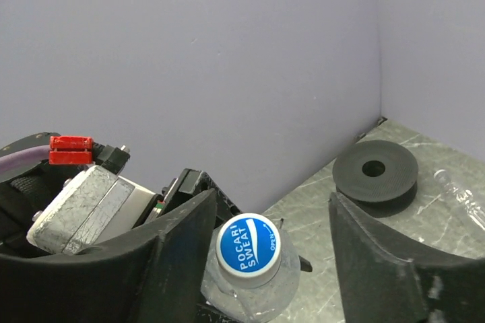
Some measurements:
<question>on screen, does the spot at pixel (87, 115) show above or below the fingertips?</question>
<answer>above</answer>
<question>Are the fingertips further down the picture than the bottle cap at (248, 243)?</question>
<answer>no</answer>
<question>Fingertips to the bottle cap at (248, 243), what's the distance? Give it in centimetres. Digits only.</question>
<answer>3.0</answer>
